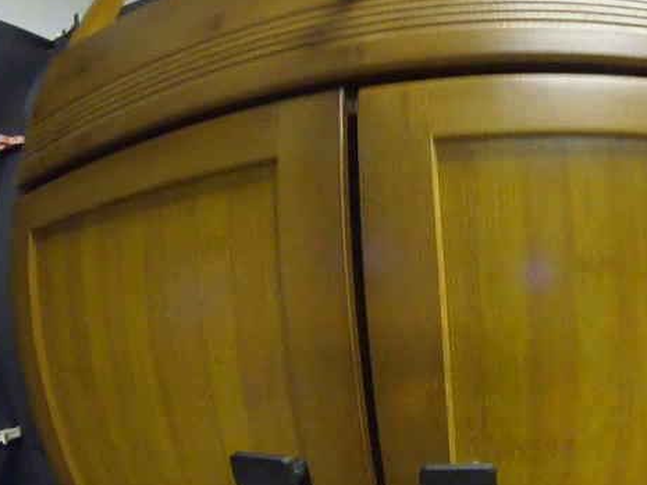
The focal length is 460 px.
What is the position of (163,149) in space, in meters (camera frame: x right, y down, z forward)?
(-0.089, -0.060, 0.230)

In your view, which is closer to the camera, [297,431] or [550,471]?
[550,471]

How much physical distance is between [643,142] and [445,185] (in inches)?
3.45

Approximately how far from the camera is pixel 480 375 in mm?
166

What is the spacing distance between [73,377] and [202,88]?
21.3cm

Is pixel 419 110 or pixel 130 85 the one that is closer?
pixel 419 110

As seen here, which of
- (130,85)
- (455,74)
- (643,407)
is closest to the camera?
(643,407)

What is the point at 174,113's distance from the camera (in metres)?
0.231

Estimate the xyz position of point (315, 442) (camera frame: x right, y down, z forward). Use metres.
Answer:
(-0.008, 0.102, 0.186)

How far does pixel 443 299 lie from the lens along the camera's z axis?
6.80 inches

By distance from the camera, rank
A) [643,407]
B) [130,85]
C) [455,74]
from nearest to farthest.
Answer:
[643,407], [455,74], [130,85]

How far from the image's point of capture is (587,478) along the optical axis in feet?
0.470

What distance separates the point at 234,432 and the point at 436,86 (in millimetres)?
207

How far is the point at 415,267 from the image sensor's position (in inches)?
6.97

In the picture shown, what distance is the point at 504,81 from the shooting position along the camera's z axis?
17.4cm

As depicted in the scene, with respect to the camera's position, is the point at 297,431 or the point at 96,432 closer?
the point at 297,431

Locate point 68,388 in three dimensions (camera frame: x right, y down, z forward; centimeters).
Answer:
(-18.5, 9.6, 26.1)

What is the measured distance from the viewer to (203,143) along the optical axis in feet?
0.718

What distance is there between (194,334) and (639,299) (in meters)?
0.204

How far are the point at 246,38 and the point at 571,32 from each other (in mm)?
160

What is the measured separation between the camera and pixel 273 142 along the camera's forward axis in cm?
20.3

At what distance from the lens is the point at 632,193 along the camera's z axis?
14.9 centimetres

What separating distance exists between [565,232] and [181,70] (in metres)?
0.223
